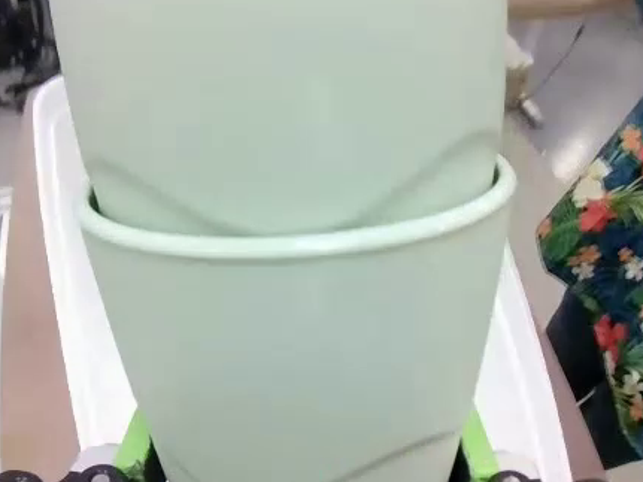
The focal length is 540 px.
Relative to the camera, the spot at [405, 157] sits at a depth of 6.5 centimeters.
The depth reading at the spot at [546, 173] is 212.4 centimeters.
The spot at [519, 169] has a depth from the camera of 211.4 centimeters.
